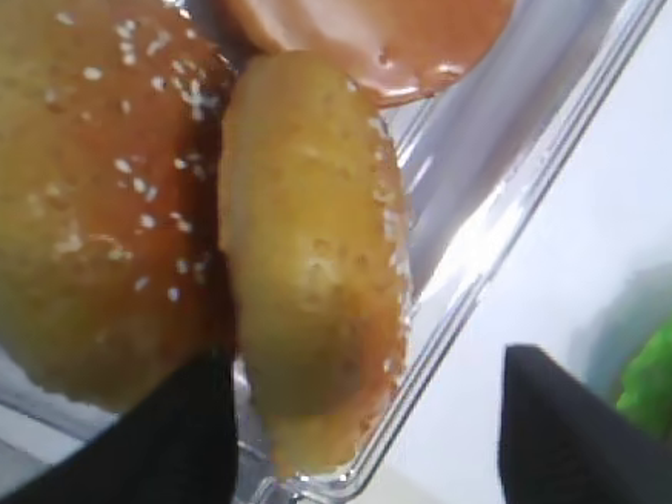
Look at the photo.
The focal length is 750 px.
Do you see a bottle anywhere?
No.
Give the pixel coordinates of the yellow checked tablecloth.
No yellow checked tablecloth in this image.
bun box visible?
Yes.
